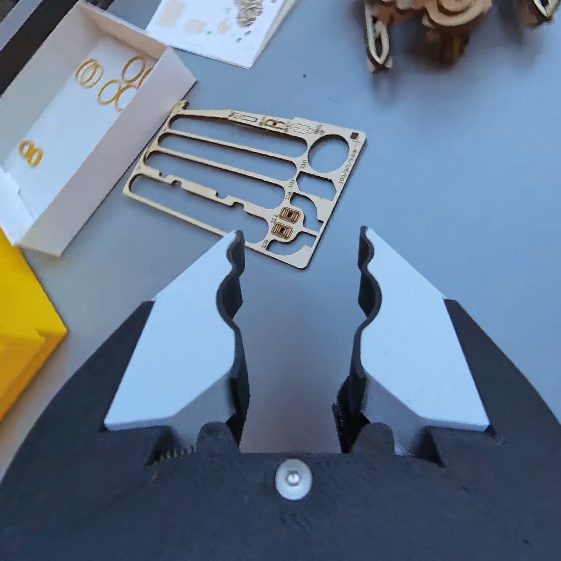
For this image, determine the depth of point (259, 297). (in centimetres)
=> 18.9cm from the camera.
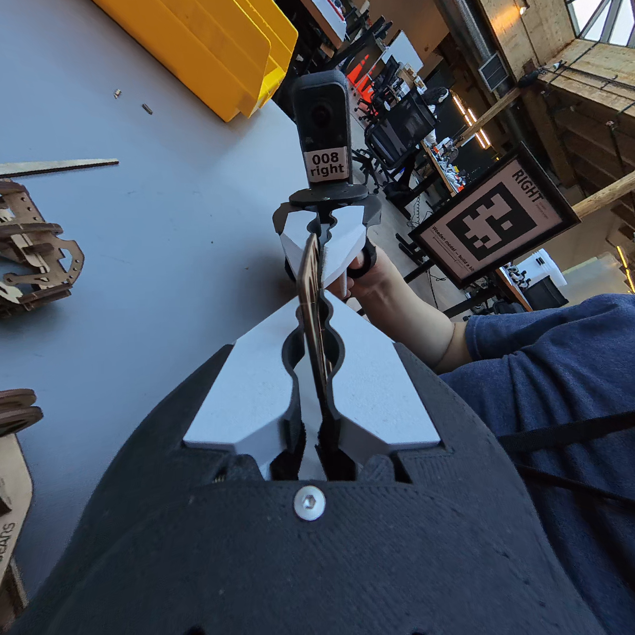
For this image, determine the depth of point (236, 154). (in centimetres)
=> 32.8cm from the camera.
